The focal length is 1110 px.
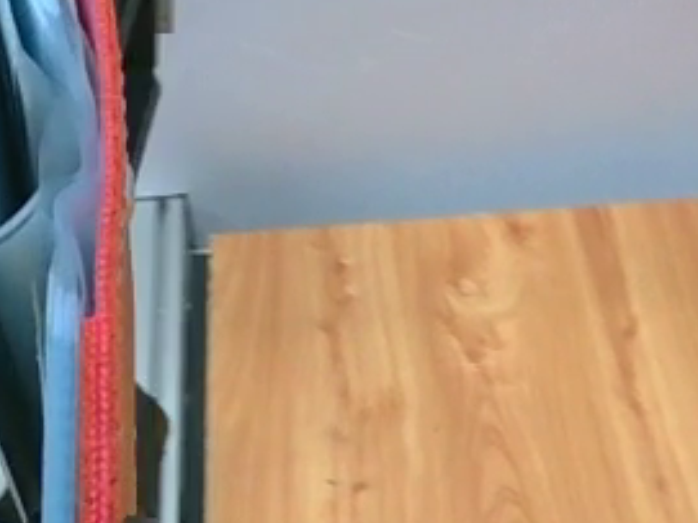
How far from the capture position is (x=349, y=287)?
2.428 ft

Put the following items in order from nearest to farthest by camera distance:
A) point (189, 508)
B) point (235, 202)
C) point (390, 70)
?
1. point (189, 508)
2. point (390, 70)
3. point (235, 202)

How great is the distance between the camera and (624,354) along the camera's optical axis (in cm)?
69.6

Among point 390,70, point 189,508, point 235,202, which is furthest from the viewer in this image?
point 235,202

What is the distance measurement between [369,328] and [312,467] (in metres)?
0.112

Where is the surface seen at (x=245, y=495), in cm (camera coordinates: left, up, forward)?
(5.9, -13.4, 62.6)

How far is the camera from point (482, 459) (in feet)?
2.110

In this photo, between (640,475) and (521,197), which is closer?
(640,475)

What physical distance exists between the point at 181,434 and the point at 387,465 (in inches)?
4.87

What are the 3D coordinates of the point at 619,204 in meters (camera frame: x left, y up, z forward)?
(-0.175, 0.034, 0.792)

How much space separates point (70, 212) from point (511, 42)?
65.8 cm

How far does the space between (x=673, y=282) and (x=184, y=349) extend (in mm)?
308

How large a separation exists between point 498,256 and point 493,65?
0.395ft

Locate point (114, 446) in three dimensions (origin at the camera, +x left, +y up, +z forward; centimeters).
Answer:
(2.0, -1.6, 9.1)

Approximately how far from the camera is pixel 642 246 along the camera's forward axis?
0.761 meters

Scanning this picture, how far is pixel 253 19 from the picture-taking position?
708mm

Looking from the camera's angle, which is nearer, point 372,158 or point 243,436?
point 243,436

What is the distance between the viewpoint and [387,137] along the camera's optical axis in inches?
30.67

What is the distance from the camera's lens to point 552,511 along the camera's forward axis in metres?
0.619

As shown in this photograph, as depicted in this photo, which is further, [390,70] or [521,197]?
[521,197]

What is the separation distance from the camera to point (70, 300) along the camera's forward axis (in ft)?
0.326

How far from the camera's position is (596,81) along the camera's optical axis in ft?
2.499

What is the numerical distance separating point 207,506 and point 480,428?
16.5cm
